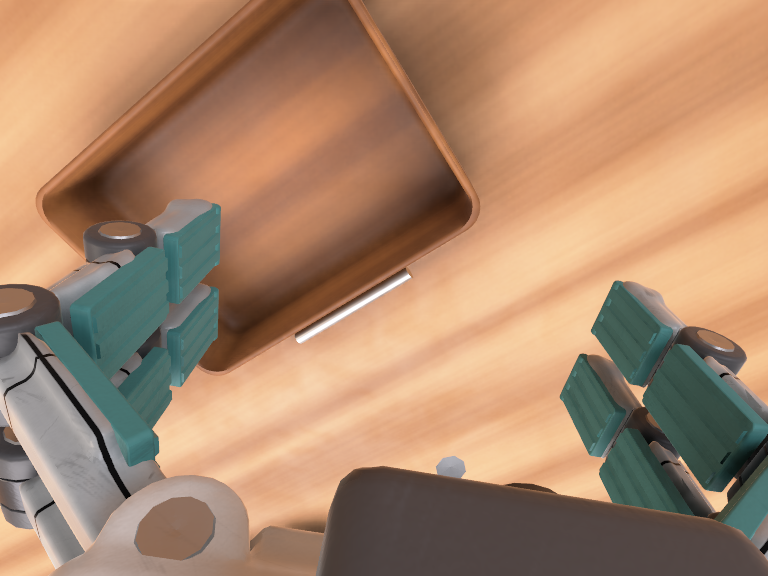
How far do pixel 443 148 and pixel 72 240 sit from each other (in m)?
0.144

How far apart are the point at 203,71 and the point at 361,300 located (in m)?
0.104

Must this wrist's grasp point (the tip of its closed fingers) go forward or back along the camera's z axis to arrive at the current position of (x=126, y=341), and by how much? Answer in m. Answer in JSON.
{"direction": "back", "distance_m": 0.054}

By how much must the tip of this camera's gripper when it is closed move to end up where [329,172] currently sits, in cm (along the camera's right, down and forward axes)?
(-3.1, -5.6, 4.9)

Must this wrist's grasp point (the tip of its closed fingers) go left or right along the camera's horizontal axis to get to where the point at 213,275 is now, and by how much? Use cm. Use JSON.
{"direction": "left", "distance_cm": 9.0}

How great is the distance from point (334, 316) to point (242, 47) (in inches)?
4.35

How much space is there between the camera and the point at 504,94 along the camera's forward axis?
187mm

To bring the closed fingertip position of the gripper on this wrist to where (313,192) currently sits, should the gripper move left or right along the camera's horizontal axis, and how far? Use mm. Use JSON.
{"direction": "left", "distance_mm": 38}

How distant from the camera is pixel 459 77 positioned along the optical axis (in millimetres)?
184

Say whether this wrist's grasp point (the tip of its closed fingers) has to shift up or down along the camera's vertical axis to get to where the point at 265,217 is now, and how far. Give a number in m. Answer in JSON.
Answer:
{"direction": "up", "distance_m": 0.039}

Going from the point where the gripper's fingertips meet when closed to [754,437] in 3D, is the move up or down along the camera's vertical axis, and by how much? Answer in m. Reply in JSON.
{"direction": "down", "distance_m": 0.022}

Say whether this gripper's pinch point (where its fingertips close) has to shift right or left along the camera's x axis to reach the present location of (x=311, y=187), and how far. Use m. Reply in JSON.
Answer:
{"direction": "left", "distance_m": 0.039}

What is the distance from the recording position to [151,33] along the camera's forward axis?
0.591 ft

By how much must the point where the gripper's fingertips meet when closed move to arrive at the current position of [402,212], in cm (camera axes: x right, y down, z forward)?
(0.1, -4.0, 5.6)

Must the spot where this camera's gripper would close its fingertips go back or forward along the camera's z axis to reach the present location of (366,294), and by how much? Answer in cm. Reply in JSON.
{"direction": "forward", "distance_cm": 4.7}

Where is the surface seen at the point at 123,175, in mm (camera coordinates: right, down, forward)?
(-114, -49, 202)

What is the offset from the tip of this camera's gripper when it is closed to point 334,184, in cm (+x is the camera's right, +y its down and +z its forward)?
(-2.9, -5.2, 5.1)

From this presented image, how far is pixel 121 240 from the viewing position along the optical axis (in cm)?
10.2

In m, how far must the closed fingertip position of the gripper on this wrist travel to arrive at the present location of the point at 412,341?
0.096

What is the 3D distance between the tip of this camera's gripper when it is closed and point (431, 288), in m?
0.081
